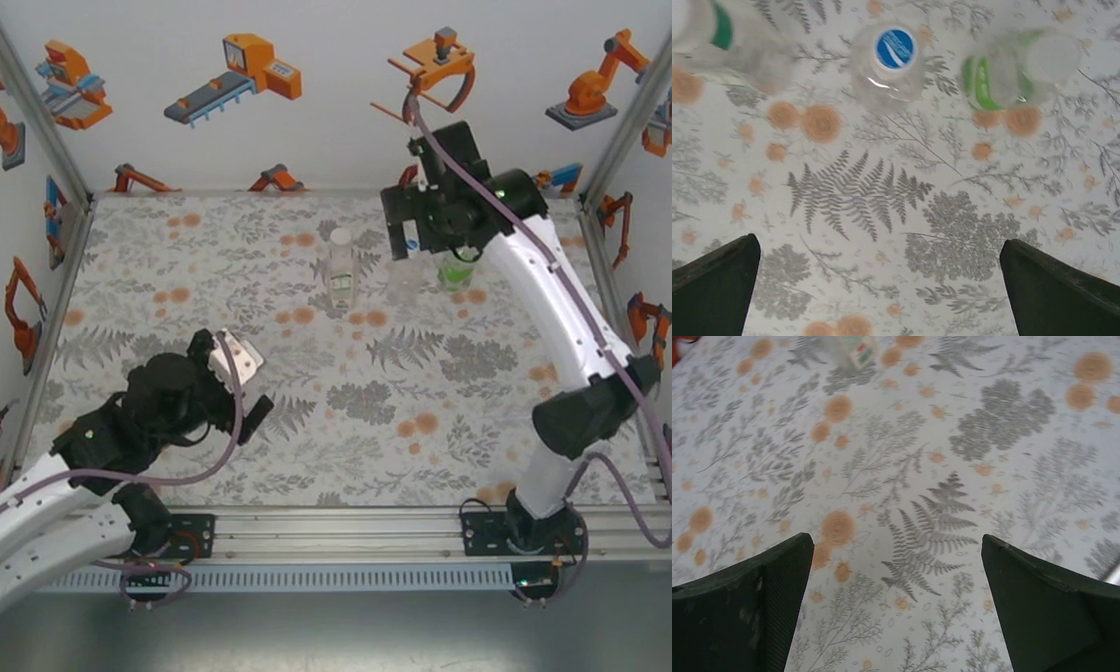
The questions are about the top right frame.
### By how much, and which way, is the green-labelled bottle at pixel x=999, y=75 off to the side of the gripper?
Right by 93 millimeters

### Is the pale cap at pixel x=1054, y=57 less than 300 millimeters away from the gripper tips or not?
Yes

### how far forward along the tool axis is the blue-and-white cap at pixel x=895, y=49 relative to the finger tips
About 148 millimeters

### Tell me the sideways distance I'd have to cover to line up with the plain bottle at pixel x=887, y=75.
Right by 3 millimeters

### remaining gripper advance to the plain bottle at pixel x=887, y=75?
About 141 millimeters

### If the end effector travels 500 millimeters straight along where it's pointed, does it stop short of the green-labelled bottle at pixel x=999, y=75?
No

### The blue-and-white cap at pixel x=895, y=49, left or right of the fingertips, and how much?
Right by 8 millimeters

